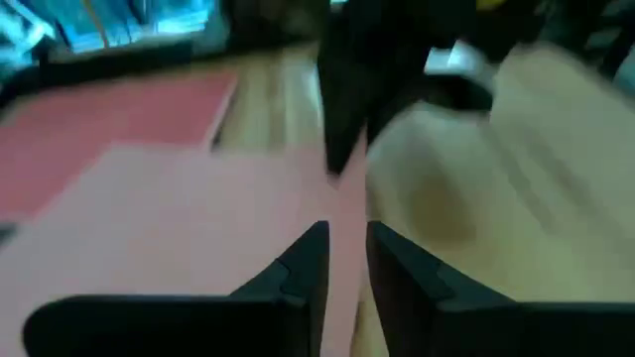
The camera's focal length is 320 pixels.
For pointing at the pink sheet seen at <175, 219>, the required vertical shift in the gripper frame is down.
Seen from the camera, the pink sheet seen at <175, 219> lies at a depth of 28.0 centimeters.
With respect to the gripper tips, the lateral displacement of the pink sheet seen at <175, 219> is 13.8 centimeters left.
